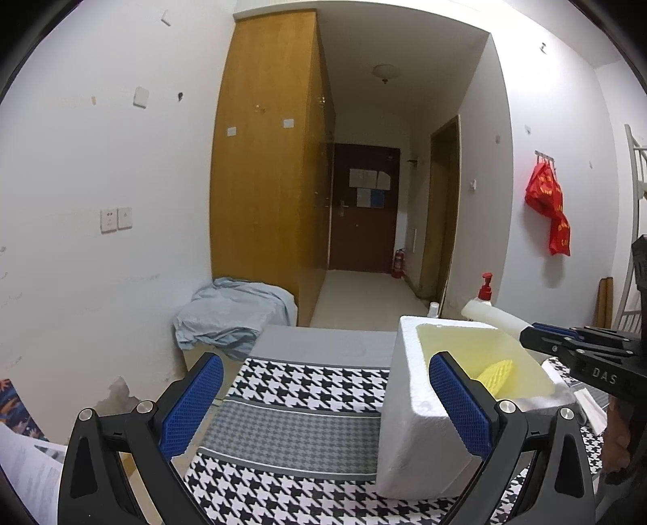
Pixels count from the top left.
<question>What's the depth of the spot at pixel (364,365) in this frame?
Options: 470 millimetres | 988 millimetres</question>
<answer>470 millimetres</answer>
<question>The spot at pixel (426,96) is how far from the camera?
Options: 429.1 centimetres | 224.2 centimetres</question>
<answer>224.2 centimetres</answer>
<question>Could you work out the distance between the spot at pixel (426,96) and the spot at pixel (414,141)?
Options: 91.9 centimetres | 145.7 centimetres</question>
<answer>91.9 centimetres</answer>
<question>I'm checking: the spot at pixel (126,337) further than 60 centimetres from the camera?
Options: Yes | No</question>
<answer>Yes</answer>
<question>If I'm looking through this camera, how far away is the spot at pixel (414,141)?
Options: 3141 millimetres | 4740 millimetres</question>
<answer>3141 millimetres</answer>
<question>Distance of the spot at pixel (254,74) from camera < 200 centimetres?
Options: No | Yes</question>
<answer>Yes</answer>
